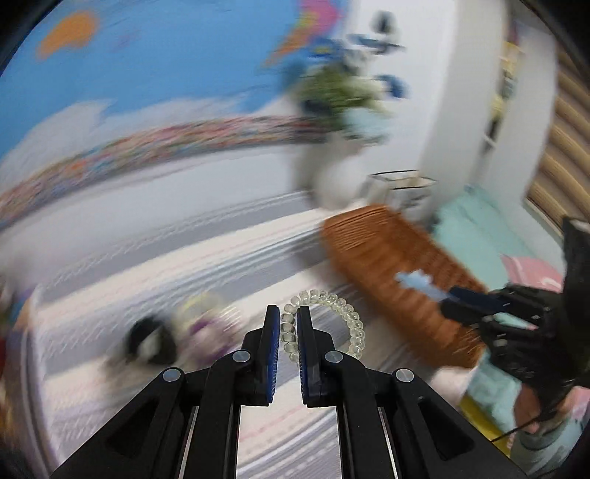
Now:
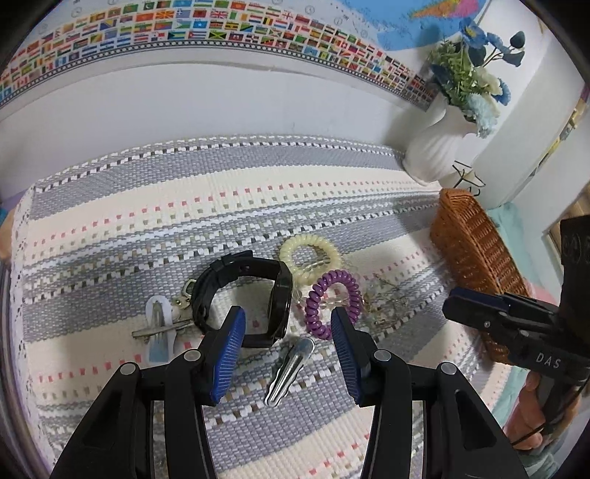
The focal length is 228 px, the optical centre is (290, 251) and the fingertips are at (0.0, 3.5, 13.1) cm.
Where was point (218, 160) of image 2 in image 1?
[145, 254]
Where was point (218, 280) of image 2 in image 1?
[133, 339]
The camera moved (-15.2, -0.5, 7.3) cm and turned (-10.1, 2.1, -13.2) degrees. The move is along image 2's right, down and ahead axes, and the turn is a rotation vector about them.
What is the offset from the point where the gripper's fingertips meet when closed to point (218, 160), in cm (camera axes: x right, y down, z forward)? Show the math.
Same point in image 1: (145, 254)
Lens distortion: too large to triangulate
Depth ≈ 22.3 cm
Right of the camera ≈ -7.7 cm
Down from the camera ≈ -9.8 cm
From the fingertips = (right, down, depth) - fingertips = (-7.7, -9.8, 22.3) - (0.0, 3.5, 13.1) = (-7.7, -13.3, 9.2) cm
Would closing now pinch that exact spot? no
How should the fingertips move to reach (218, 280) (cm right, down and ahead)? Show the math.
Same point in image 1: (133, 339)
Lens distortion: too large to triangulate
Depth ≈ 15.2 cm
Right of the camera ≈ -5.0 cm
Down from the camera ≈ 2.0 cm
From the fingertips = (right, down, depth) - fingertips = (-5.0, 2.0, 15.2) - (0.0, 3.5, 13.1) = (-5.0, -1.5, 2.1) cm
Would closing now pinch that exact spot? no
